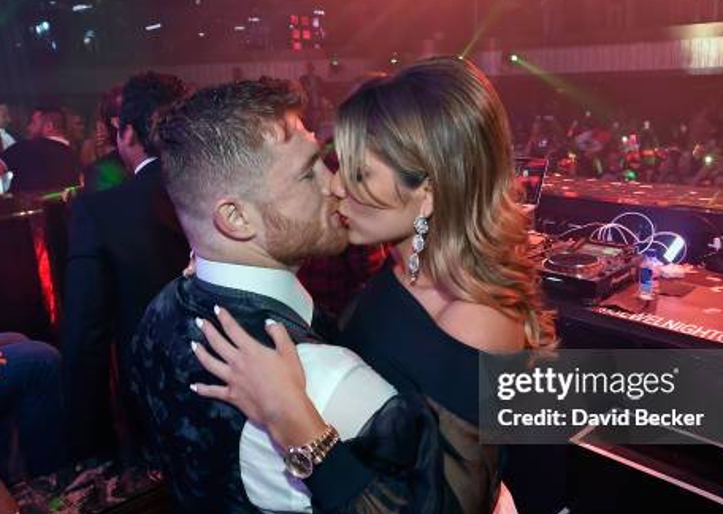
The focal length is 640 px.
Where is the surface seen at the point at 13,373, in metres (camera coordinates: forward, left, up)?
(2.23, 1.19, -0.40)

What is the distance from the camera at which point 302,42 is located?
12.0 metres

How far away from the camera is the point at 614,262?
104 inches

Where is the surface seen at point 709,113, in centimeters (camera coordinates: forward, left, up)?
(907, -502, 207)

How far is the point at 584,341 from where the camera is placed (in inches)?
100

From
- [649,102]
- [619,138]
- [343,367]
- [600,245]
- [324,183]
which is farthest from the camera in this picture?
[649,102]

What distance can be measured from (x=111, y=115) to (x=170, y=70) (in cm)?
997

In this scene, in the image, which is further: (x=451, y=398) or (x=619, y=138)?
(x=619, y=138)

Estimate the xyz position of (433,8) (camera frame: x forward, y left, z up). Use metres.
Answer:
(11.39, -1.28, 4.37)

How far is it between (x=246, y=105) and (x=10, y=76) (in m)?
12.4

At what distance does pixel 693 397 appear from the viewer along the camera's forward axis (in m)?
2.33

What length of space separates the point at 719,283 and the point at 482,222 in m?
1.79

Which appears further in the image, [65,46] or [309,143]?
[65,46]

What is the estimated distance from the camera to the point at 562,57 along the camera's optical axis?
10.0 metres

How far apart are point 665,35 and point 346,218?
30.8ft

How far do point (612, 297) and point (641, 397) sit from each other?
16.5 inches

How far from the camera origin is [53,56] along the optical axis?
40.2 feet

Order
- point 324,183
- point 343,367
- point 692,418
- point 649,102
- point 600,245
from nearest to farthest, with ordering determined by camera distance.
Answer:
point 343,367, point 324,183, point 692,418, point 600,245, point 649,102

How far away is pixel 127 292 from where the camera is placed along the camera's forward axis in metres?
2.35

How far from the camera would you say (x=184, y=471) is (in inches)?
43.5

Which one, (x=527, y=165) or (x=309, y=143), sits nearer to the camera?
(x=309, y=143)

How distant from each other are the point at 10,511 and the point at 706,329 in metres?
2.16

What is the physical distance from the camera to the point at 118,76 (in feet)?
40.8
